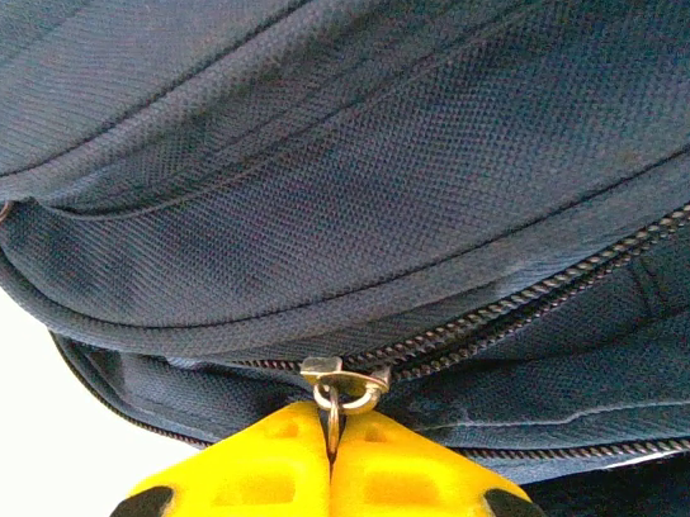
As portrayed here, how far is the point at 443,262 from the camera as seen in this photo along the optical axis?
0.325 ft

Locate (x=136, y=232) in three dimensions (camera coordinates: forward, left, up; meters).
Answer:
(0.126, 0.054, 0.007)

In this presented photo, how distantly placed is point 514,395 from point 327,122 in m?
0.083

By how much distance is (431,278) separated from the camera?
0.099 metres

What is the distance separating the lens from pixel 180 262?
12.1 cm

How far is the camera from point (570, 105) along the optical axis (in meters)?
0.098

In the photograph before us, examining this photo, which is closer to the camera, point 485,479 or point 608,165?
point 485,479

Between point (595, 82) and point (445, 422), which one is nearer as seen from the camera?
point (595, 82)

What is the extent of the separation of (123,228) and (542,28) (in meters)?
0.107

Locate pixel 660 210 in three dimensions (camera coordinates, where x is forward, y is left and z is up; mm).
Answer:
(95, -59, 9)

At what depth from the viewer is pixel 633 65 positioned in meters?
0.094

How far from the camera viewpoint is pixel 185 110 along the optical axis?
104 millimetres

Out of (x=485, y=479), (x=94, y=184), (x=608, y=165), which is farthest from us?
(x=94, y=184)

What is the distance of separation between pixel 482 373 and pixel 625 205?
2.34 inches

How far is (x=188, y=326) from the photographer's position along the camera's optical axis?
0.119 metres

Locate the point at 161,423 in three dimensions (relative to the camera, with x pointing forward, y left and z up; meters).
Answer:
(0.151, 0.056, -0.050)

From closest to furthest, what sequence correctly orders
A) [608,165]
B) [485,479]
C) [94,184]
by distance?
1. [485,479]
2. [608,165]
3. [94,184]

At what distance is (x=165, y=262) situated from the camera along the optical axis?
0.122 meters

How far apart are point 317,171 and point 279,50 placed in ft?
0.089

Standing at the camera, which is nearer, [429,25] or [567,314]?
[429,25]

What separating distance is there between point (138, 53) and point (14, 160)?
0.136 ft

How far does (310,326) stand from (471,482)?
0.162 feet

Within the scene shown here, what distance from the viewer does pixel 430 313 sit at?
107mm
